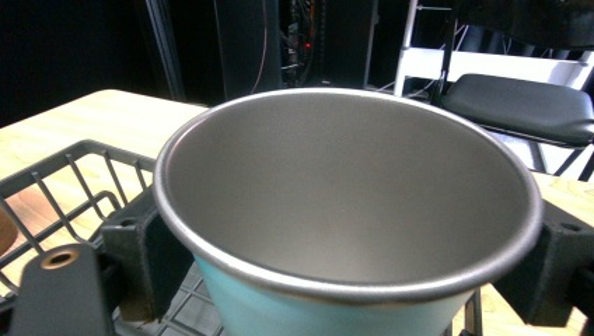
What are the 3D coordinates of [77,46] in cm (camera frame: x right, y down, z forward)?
(-80.8, -44.7, 111.5)

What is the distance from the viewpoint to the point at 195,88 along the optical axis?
58.75 inches

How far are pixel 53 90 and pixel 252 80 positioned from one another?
0.762 metres

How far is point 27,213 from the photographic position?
0.289 meters

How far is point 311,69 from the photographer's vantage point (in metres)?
1.937

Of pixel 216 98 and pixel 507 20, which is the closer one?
pixel 507 20

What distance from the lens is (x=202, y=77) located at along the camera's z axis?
1432 mm

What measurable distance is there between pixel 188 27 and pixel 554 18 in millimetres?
1250

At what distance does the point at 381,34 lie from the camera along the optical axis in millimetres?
1752

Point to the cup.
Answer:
(350, 210)

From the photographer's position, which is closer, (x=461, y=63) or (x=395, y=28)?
(x=461, y=63)

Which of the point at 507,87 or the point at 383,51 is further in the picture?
the point at 383,51

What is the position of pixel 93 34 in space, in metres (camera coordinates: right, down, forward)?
(-0.774, -0.508, 1.150)

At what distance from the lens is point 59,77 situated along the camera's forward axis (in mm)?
1084

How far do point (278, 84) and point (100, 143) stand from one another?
139.3cm

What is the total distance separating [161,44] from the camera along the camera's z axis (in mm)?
1290

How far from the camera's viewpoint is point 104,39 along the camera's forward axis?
1.192 m

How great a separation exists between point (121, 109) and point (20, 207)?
0.744ft
